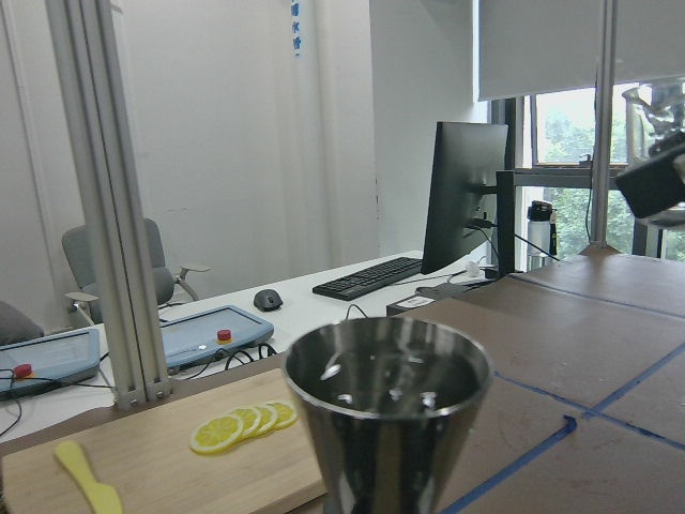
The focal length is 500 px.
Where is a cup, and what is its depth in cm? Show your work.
Pixel: (383, 441)
Edges: (303, 416), (474, 416)
Span in the image = 474 - 303 = 171 px
Real span ≈ 6.4 cm
Depth = focal length * real span / span in the image = 500 * 6.4 / 171 = 18.7 cm
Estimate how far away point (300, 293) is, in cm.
143.9
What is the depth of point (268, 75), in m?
2.78
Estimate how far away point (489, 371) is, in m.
0.19
